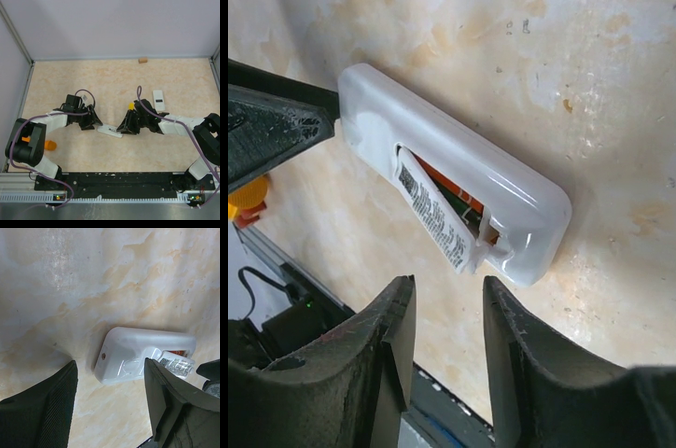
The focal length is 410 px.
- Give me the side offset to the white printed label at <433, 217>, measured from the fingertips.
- Left 0.2 inches.
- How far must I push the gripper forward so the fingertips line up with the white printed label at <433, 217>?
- Approximately 1.2 inches.
